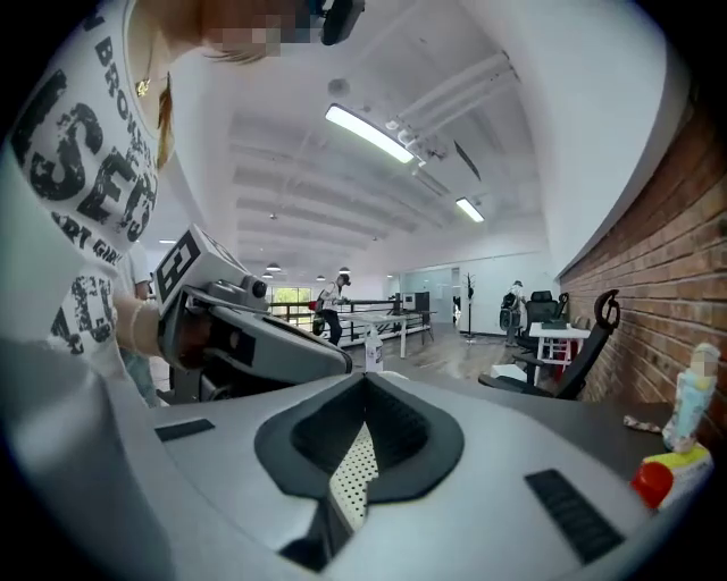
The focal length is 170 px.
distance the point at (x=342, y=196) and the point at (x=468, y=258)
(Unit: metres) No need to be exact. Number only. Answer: 3.9
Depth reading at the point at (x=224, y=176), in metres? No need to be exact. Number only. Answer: 2.6
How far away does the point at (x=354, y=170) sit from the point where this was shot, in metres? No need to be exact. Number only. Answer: 2.9
